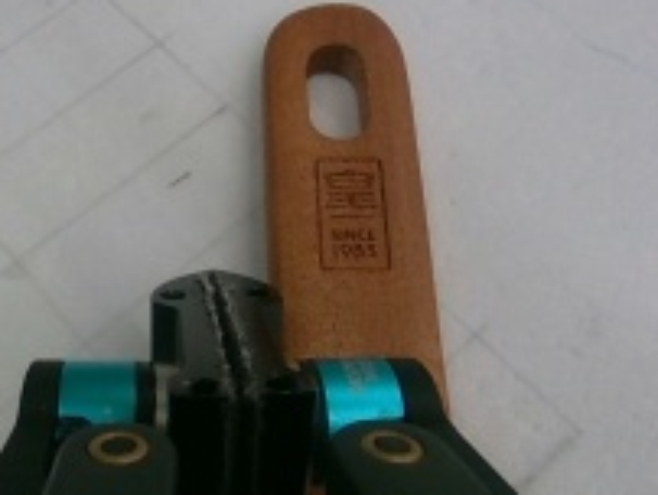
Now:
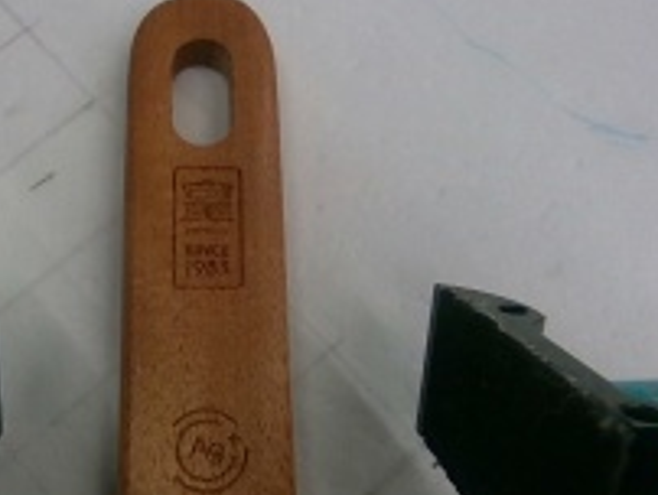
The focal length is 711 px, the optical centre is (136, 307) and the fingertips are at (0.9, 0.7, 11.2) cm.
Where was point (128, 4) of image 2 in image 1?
[254, 20]
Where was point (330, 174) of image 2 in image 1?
[462, 169]
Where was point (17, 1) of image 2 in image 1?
[149, 19]
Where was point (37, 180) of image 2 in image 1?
[175, 178]
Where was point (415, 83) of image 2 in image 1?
[540, 85]
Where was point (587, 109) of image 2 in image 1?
out of view
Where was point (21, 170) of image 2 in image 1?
[159, 170]
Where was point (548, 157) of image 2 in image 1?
out of view
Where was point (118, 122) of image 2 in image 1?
[252, 123]
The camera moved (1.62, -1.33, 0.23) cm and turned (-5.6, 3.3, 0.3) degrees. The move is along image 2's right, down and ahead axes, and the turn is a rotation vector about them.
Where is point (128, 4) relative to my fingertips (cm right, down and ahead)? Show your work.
Match in image 1: (254, 20)
Lens distortion: small
Without the rotation = (254, 20) rotated by (5.6, -3.3, -0.3) degrees = (215, -62)
Parallax in x = 215 - 128 = 87 px
Pixels from centre = 215 - 136 = 79 px
Depth = (focal length * move right - pixels from centre * move ahead) / parallax = (711 * 1.62 - 79 * 0.23) / 87 = (1151.82 - 18.17) / 87 = 1133.65 / 87 = 13.0 cm
Right of the camera = (x - centre x) * depth / focal length = (128 - 136) * 13.0 / 711 = -0.1 cm
Down from the camera = (y - centre y) * depth / focal length = (4 - 307) * 13.0 / 711 = -5.5 cm
From the fingertips = (right, down, depth) - fingertips = (-0.1, -5.5, 13.0) - (0.9, 0.7, 11.2) = (-1.0, -6.2, 1.8) cm
If I closed now, would that point be between the fingertips? no
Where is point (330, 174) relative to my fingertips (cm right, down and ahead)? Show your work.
Match in image 1: (462, 169)
Lens distortion: small
Without the rotation = (462, 169) rotated by (5.6, -3.3, -0.3) degrees = (420, 98)
Parallax in x = 420 - 330 = 90 px
Pixels from centre = 420 - 136 = 284 px
Depth = (focal length * move right - pixels from centre * move ahead) / parallax = (711 * 1.62 - 284 * 0.23) / 90 = (1151.82 - 65.32) / 90 = 1086.5 / 90 = 12.1 cm
Right of the camera = (x - centre x) * depth / focal length = (330 - 136) * 12.1 / 711 = 3.3 cm
Down from the camera = (y - centre y) * depth / focal length = (174 - 307) * 12.1 / 711 = -2.3 cm
From the fingertips = (right, down, depth) - fingertips = (3.3, -2.3, 12.1) - (0.9, 0.7, 11.2) = (2.4, -3.0, 0.9) cm
If I closed now, would that point be between the fingertips? no
